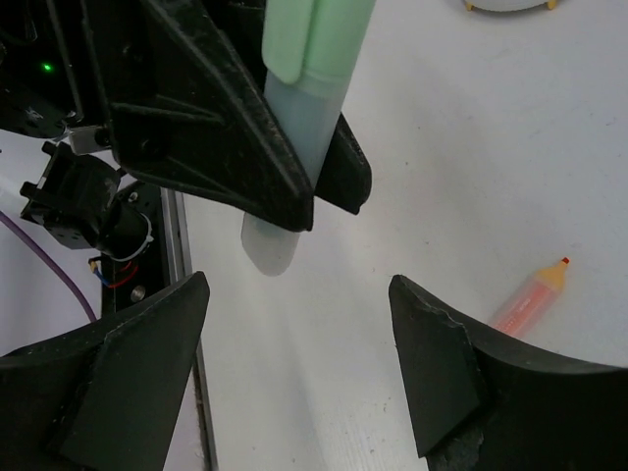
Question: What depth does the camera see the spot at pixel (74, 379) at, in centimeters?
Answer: approx. 6.6 cm

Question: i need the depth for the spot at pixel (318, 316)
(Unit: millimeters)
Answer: approx. 361 mm

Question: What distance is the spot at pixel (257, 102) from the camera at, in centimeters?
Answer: approx. 10.0 cm

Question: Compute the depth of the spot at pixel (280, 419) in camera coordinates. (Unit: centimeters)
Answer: approx. 33.1 cm

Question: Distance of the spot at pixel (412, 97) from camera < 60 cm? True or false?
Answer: true

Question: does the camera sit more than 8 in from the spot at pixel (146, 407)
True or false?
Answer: false

